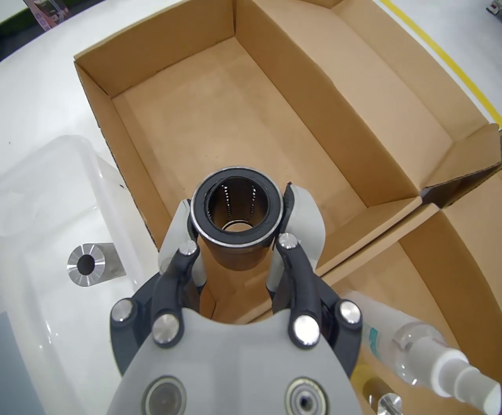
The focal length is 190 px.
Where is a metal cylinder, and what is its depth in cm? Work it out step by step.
Pixel: (88, 264)
Opposite edges: (87, 243), (99, 282)
Size in the image = sqrt((99 - 87)^2 + (282 - 243)^2) = 41 px
Real size: about 3.6 cm
Depth = focal length * real size / size in the image = 190 * 3.6 / 41 = 16.7 cm
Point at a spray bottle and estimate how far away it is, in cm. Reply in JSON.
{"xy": [412, 346], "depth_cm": 9.6}
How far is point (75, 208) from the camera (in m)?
0.213
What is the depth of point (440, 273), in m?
0.169
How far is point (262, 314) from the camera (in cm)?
13.6
